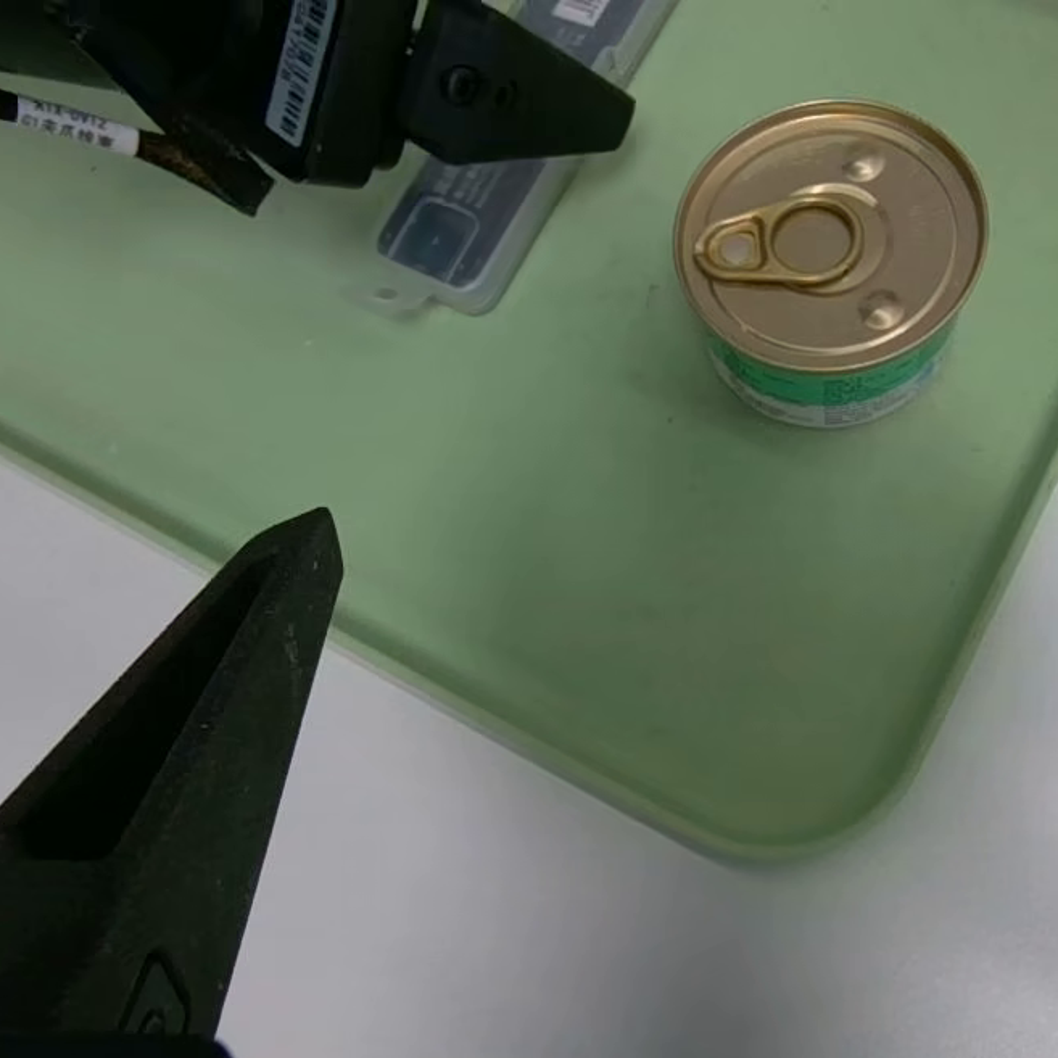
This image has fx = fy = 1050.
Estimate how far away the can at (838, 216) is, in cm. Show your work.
Real size ≈ 7.1 cm
Edge pixels: (758, 409), (885, 105)
Apparent size = sqrt((885 - 758)^2 + (409 - 105)^2) = 329 px
Depth = focal length * real size / apparent size = 1050 * 7.1 / 329 = 22.7 cm
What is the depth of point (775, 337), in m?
0.221
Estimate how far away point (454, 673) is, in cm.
25.1
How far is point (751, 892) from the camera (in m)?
0.229
